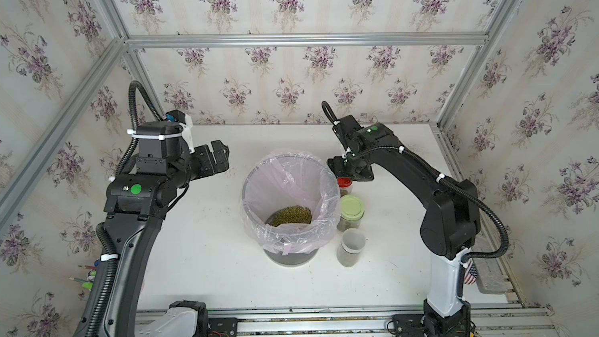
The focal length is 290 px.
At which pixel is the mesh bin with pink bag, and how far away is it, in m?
(290, 206), 0.952 m
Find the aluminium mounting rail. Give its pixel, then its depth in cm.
(282, 330), 76.3 cm
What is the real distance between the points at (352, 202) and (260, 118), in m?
0.567
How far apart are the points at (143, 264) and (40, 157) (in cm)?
40.9
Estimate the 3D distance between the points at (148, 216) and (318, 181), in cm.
42.4
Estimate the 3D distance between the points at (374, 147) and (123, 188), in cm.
47.2
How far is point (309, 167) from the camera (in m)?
0.777
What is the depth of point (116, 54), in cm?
87.8
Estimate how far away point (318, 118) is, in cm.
126.5
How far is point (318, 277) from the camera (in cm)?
84.4
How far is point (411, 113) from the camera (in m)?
1.257
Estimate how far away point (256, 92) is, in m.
1.156
